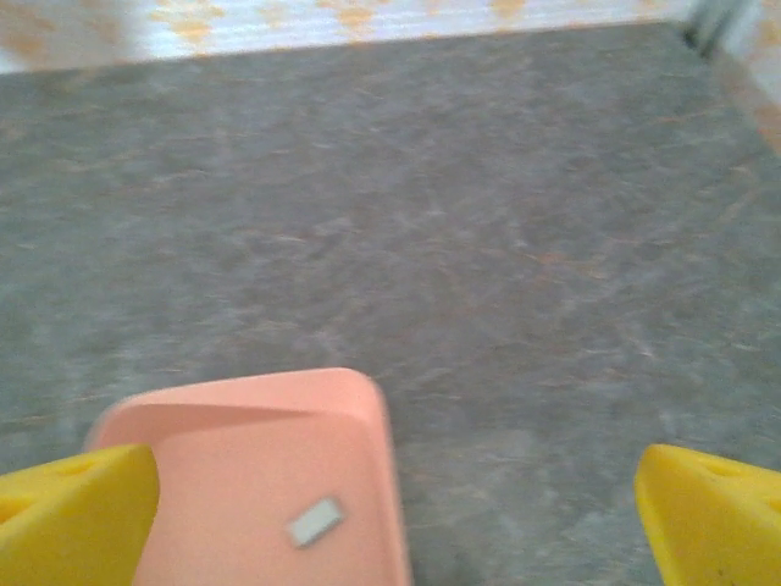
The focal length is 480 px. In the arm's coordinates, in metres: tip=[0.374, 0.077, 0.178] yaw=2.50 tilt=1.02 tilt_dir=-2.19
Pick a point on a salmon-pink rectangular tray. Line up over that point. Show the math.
Salmon-pink rectangular tray: at (250, 451)
Going straight down, the gripper lands at: (411, 541)
Error right in the image: about -0.083 m
Error up in the image: about 0.042 m
Image right, in the arm's axes = (cos(yaw), sin(yaw)) = (cos(2.50), sin(2.50)) = (-0.801, 0.598)
Image up, in the arm's axes = (-sin(yaw), cos(yaw)) = (-0.598, -0.801)
Move = error right * image right + error up * image up = -0.083 * (-0.801, 0.598) + 0.042 * (-0.598, -0.801) = (0.041, -0.083) m
Goal = tip + move = (0.374, 0.077) + (0.041, -0.083) = (0.415, -0.006) m
Distance to move = sqrt(0.041^2 + (-0.083)^2) = 0.093 m
Lined up already (within 0.02 m)? 0.093 >= 0.02, so no
